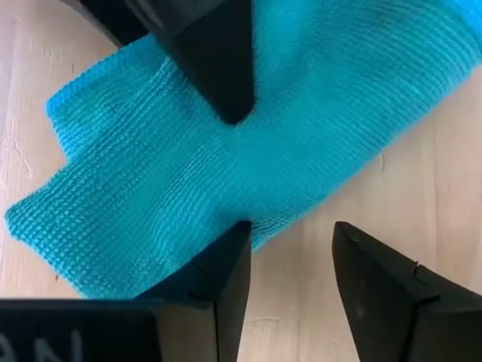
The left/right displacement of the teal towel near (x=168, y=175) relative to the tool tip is 4.6 centimeters to the left.
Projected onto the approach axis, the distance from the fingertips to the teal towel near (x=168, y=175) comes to 1.7 centimeters.
